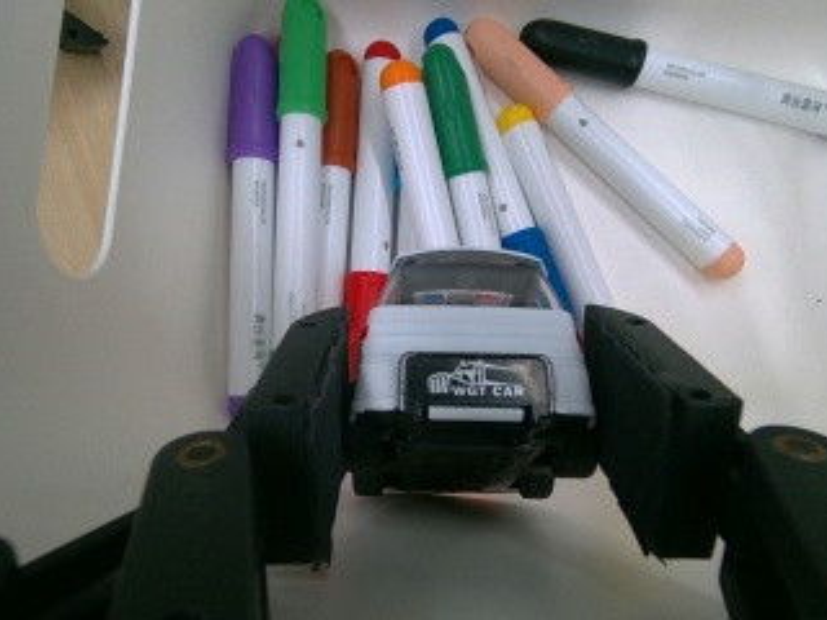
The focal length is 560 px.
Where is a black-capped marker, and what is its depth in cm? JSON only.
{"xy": [616, 58], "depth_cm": 21.2}
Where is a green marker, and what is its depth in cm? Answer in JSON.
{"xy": [445, 81], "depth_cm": 20.3}
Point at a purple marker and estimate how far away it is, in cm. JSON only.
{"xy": [251, 120], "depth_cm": 18.6}
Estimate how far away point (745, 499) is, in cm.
6.6
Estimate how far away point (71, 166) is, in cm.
21.8
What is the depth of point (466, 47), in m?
0.215
